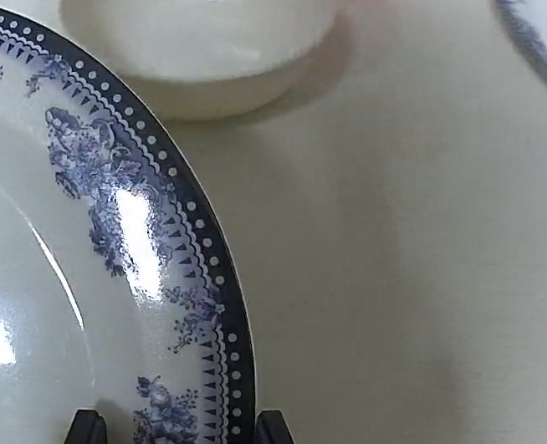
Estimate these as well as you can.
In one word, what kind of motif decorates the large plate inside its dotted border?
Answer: Floral
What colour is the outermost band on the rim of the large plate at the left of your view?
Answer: Dark navy blue
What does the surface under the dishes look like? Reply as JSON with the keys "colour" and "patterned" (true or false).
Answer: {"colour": "beige", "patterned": false}
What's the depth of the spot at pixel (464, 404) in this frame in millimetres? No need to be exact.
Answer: The spot at pixel (464, 404) sits about 188 mm away.
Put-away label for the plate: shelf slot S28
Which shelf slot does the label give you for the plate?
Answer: Slot S28
